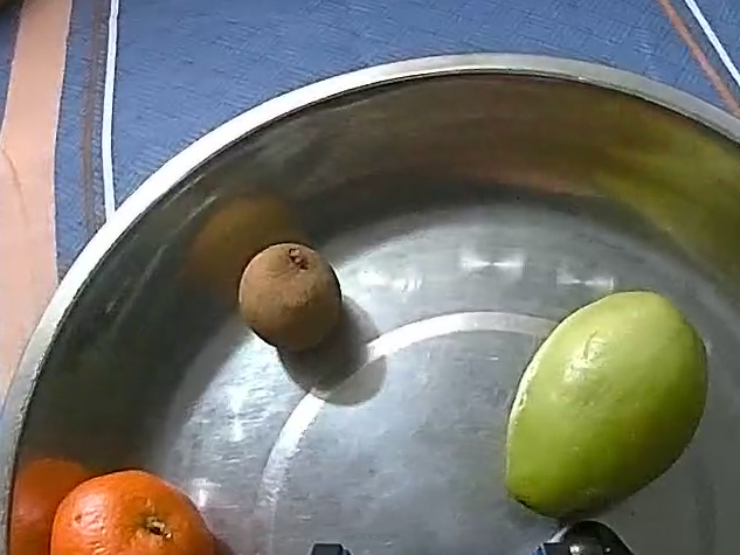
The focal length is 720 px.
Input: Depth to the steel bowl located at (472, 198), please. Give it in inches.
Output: 7.5 in
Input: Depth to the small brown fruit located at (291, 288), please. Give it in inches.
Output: 6.6 in
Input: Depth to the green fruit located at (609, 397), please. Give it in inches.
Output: 5.6 in
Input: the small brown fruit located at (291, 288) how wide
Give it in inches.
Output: 1.0 in
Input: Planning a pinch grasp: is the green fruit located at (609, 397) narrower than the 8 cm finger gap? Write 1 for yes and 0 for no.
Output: 1
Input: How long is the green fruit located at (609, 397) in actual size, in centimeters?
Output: 5.3 cm
